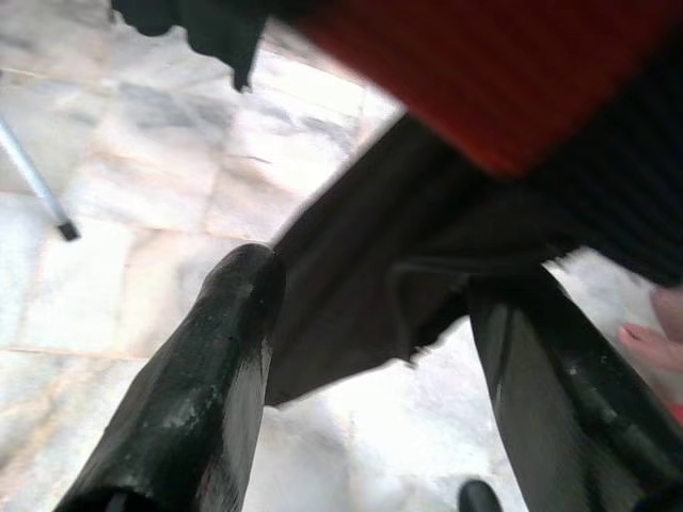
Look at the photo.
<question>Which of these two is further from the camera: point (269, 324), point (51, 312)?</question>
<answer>Point (51, 312).</answer>
